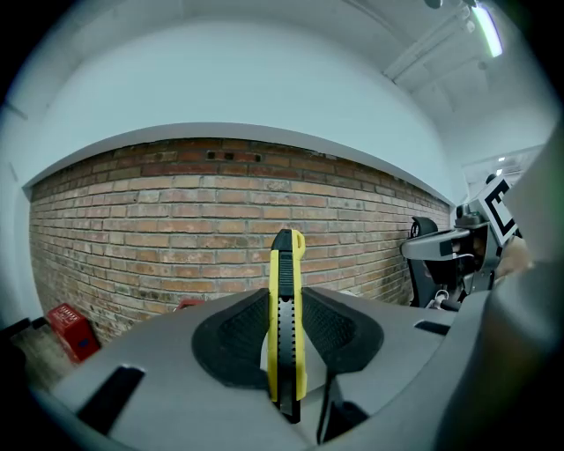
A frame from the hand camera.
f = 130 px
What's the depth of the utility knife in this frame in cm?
9.5 centimeters.
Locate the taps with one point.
This photo doesn't show any taps.
